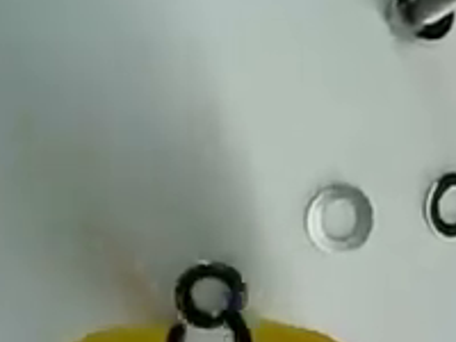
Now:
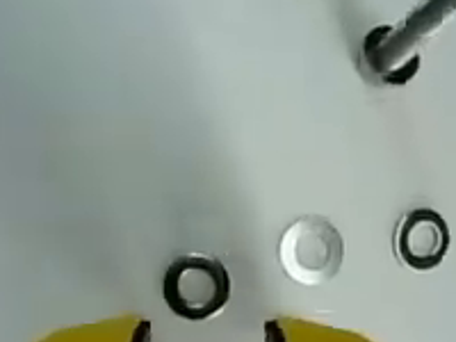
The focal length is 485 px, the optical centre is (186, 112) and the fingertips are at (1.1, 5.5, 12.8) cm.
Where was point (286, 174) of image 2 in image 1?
[309, 140]
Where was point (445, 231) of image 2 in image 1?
out of view
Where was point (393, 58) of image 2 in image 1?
[428, 12]
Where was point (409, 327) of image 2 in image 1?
[431, 299]
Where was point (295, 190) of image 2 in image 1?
[320, 156]
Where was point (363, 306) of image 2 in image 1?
[389, 279]
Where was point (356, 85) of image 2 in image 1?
[386, 40]
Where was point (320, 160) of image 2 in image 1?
[347, 122]
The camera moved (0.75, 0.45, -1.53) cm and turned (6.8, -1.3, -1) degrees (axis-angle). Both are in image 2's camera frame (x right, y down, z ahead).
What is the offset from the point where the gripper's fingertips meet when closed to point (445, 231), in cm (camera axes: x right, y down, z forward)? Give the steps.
Same point in image 1: out of view, so can't triangulate
Depth ≈ 13.8 cm
Right of the camera ≈ 8.4 cm
Down from the camera ≈ 3.9 cm
Offset = (right, down, depth) - fingertips = (8.4, 3.9, 13.8) - (1.1, 5.5, 12.8) = (7.3, -1.6, 1.0) cm
Between the fingers? no
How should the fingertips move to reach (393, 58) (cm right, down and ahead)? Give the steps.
Same point in image 1: (428, 12)
Lens distortion: too large to triangulate
Depth ≈ 13.4 cm
Right of the camera ≈ 6.1 cm
Down from the camera ≈ -1.6 cm
Offset = (right, down, depth) - fingertips = (6.1, -1.6, 13.4) - (1.1, 5.5, 12.8) = (5.0, -7.1, 0.6) cm
Between the fingers? no
